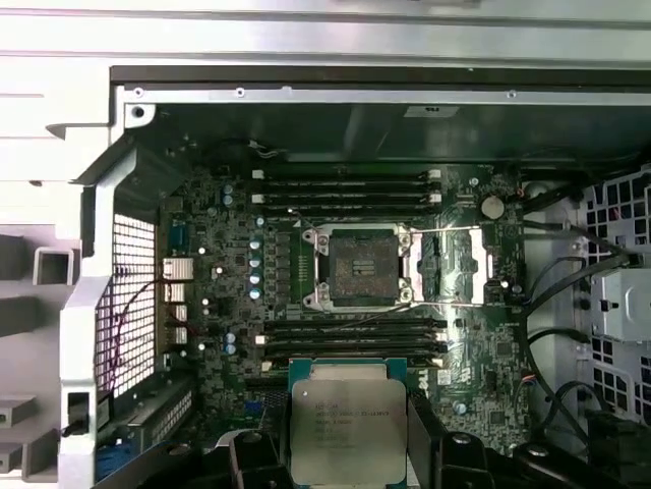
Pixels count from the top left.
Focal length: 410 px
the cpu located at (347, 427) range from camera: 15 centimeters
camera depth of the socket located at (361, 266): 34 centimeters
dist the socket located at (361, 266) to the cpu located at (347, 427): 20 centimeters
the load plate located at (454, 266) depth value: 35 centimeters
